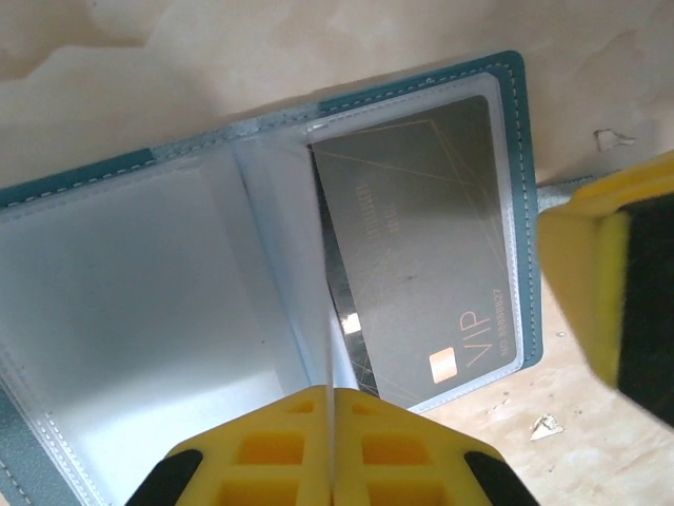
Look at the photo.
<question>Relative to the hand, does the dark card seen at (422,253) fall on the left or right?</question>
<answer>right</answer>
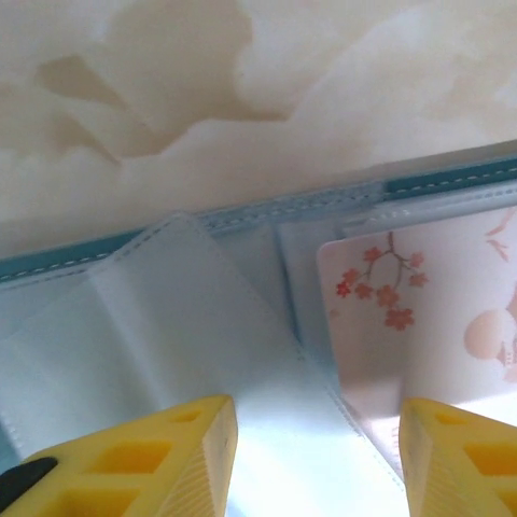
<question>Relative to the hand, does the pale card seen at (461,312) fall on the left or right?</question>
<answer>right</answer>
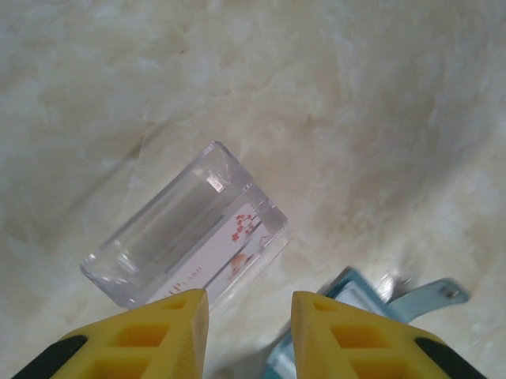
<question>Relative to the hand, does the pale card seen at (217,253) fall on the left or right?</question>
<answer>left</answer>
